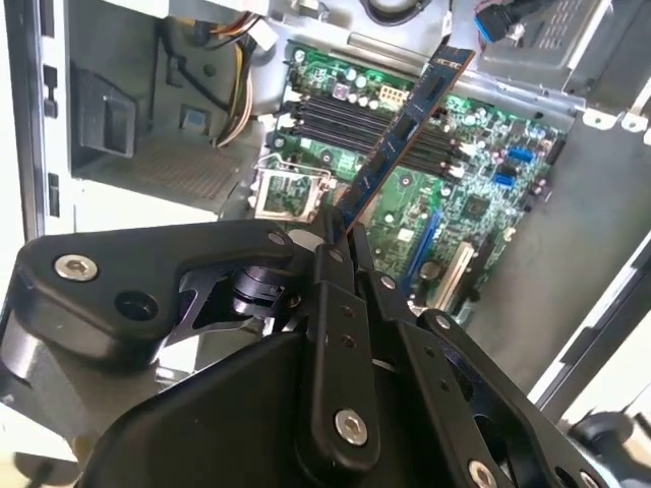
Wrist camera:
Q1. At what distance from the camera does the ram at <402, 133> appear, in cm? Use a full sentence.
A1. The ram at <402, 133> sits 14.5 cm from the camera.

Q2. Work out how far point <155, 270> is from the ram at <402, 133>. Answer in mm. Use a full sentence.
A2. Measured in 3D, the distance from point <155, 270> to the ram at <402, 133> is 102 mm.

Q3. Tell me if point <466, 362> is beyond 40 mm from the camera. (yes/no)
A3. yes

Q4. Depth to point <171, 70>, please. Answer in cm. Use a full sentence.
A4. Point <171, 70> lies at roughly 33.5 cm from the camera.

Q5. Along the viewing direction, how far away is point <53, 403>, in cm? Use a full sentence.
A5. The distance between the lens and point <53, 403> is 6.6 cm.

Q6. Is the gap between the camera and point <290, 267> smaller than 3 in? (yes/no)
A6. no

